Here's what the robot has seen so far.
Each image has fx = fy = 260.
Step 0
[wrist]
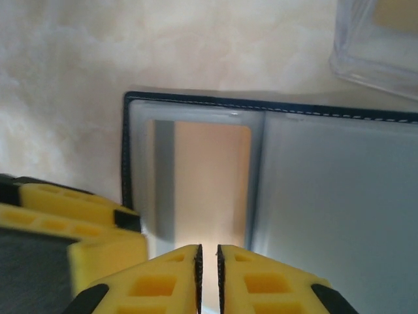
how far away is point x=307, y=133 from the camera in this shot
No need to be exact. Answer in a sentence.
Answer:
From the lens, point x=307, y=133 is about 10 cm away.
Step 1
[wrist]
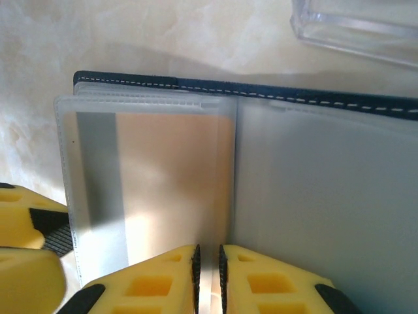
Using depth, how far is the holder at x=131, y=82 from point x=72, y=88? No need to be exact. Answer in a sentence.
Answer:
The segment joining the holder at x=131, y=82 and point x=72, y=88 has a length of 4 cm.
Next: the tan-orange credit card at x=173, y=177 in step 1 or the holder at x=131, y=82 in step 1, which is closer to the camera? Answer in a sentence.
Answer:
Checking the tan-orange credit card at x=173, y=177 in step 1 against the holder at x=131, y=82 in step 1, the one with less depth is the tan-orange credit card.
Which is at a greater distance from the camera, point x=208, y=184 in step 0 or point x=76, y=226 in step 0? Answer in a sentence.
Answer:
Depth comparison of point x=208, y=184 in step 0 and point x=76, y=226 in step 0: the farther is point x=208, y=184 in step 0.
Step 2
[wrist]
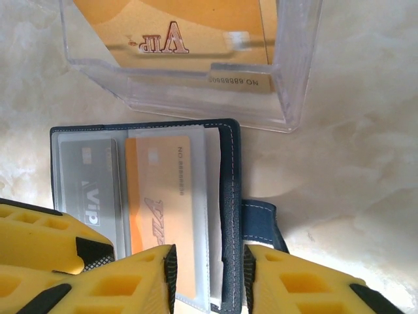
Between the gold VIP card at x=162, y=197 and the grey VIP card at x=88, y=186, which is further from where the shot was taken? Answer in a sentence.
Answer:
Given the grey VIP card at x=88, y=186 and the gold VIP card at x=162, y=197, the farther one from the lens is the grey VIP card.
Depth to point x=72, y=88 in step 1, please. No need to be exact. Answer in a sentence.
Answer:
The z-distance from the camera to point x=72, y=88 in step 1 is 13 cm.
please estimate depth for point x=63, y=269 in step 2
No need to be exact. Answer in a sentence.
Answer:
Point x=63, y=269 in step 2 appears at a camera distance of 11 cm.
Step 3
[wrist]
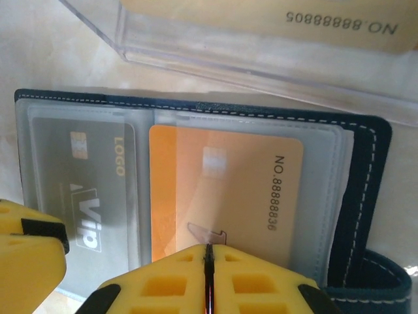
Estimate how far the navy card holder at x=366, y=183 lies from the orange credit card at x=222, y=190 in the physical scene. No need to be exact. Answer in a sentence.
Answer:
distance from the orange credit card at x=222, y=190 to the navy card holder at x=366, y=183 is roughly 5 cm
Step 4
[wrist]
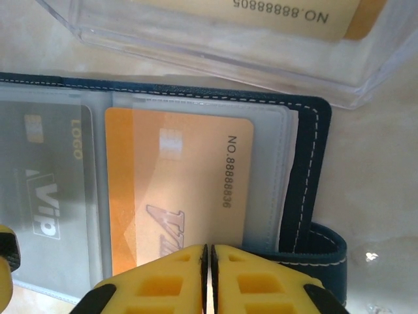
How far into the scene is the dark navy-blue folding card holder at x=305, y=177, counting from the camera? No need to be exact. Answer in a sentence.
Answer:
The dark navy-blue folding card holder at x=305, y=177 is at a depth of 8 cm.
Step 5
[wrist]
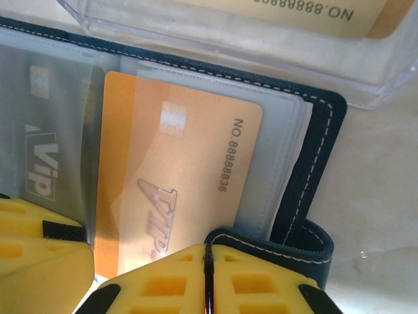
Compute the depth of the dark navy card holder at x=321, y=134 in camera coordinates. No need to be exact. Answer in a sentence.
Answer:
The dark navy card holder at x=321, y=134 sits 7 cm from the camera.
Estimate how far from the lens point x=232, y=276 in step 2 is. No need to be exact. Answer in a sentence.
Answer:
Point x=232, y=276 in step 2 has a depth from the camera of 13 cm.
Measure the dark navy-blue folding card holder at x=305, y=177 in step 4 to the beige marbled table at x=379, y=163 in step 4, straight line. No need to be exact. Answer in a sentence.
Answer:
Measured in 3D, the distance from the dark navy-blue folding card holder at x=305, y=177 in step 4 to the beige marbled table at x=379, y=163 in step 4 is 2 cm.
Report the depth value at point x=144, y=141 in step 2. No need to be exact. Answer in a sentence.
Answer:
In camera coordinates, point x=144, y=141 in step 2 has a depth of 14 cm.
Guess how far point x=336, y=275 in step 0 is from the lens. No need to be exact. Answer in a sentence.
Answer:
The estimated depth of point x=336, y=275 in step 0 from the camera is 10 cm.
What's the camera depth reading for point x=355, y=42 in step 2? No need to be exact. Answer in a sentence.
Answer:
Point x=355, y=42 in step 2 has a depth from the camera of 11 cm.
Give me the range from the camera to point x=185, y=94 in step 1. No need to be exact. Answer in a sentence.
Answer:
The z-distance from the camera to point x=185, y=94 in step 1 is 8 cm.
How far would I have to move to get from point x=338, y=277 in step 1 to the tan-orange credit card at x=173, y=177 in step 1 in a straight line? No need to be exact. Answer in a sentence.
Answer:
The direct distance between point x=338, y=277 in step 1 and the tan-orange credit card at x=173, y=177 in step 1 works out to 6 cm.
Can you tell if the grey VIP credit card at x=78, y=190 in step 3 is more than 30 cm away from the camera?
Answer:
no
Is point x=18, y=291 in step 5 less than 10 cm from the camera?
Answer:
yes
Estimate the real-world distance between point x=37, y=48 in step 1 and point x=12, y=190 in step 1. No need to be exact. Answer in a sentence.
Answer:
Point x=12, y=190 in step 1 lies at a distance from point x=37, y=48 in step 1 of about 8 cm.
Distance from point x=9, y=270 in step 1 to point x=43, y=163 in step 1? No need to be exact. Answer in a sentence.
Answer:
Taking depth into account, point x=43, y=163 in step 1 and point x=9, y=270 in step 1 are 12 cm apart.
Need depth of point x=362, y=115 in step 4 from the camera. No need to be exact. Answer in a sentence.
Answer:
Along the camera's viewing axis, point x=362, y=115 in step 4 is 8 cm out.
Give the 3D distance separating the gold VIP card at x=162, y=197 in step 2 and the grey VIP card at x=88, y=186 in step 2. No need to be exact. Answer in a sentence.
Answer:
As the crow flies, the gold VIP card at x=162, y=197 in step 2 to the grey VIP card at x=88, y=186 in step 2 is 6 cm.
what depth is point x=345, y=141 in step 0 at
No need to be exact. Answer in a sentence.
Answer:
The range from the camera to point x=345, y=141 in step 0 is 9 cm.
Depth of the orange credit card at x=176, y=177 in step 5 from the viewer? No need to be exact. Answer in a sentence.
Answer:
The orange credit card at x=176, y=177 in step 5 is at a depth of 9 cm.
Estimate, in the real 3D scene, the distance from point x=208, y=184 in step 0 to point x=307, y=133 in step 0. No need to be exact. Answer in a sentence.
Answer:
The vector from point x=208, y=184 in step 0 to point x=307, y=133 in step 0 has a length of 5 cm.
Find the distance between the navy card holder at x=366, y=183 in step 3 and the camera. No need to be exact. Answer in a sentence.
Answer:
In camera coordinates, the navy card holder at x=366, y=183 in step 3 has a depth of 8 cm.
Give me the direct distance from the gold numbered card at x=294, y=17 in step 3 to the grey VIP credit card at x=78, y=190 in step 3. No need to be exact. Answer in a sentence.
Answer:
The segment joining the gold numbered card at x=294, y=17 in step 3 and the grey VIP credit card at x=78, y=190 in step 3 has a length of 11 cm.
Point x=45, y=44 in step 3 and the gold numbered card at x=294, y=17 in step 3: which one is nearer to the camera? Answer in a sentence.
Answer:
Comparing point x=45, y=44 in step 3 and the gold numbered card at x=294, y=17 in step 3, the smaller distance from the camera belongs to the gold numbered card at x=294, y=17 in step 3.
